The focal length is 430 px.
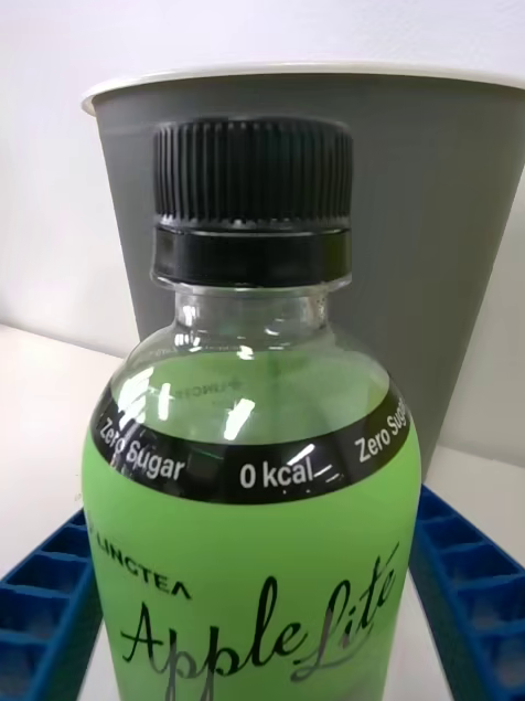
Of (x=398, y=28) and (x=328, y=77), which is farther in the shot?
(x=398, y=28)

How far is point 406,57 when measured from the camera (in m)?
0.27

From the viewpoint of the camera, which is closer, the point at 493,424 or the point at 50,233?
the point at 493,424

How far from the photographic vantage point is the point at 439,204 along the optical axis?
0.475 feet

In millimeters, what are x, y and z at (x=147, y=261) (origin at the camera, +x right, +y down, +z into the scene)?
(-48, -37, 181)

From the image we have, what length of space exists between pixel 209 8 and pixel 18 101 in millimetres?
234

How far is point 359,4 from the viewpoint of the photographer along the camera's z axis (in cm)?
26.6

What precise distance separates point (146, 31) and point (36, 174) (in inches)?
7.91

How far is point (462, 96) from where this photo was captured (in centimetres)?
12.6

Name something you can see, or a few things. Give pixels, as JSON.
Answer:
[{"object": "bottle", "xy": [253, 484]}, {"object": "black cap", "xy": [253, 197]}]

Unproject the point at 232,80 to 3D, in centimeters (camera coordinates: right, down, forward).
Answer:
(-0.9, -7.6, 12.1)

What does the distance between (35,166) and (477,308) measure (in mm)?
452

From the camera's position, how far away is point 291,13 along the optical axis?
0.925ft

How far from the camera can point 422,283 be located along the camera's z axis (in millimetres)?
160

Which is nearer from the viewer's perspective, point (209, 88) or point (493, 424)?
point (209, 88)

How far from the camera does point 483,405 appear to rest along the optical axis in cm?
33.0

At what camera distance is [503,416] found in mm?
326

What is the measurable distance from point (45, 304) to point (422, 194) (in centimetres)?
51.5
